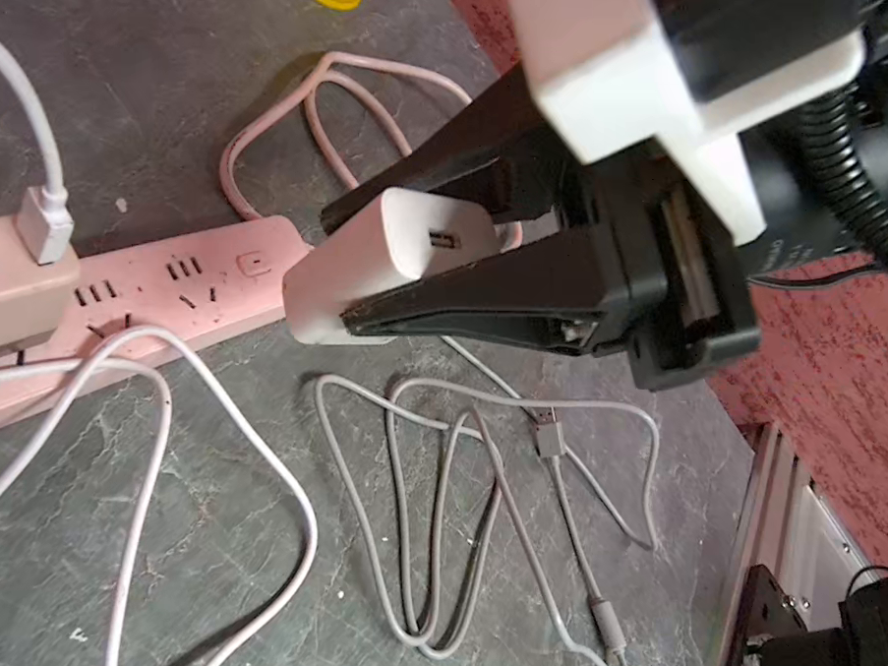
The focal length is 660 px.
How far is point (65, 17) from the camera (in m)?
0.345
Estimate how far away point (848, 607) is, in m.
0.430
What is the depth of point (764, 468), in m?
0.656
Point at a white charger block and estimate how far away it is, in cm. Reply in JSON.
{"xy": [414, 232], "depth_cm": 19.0}
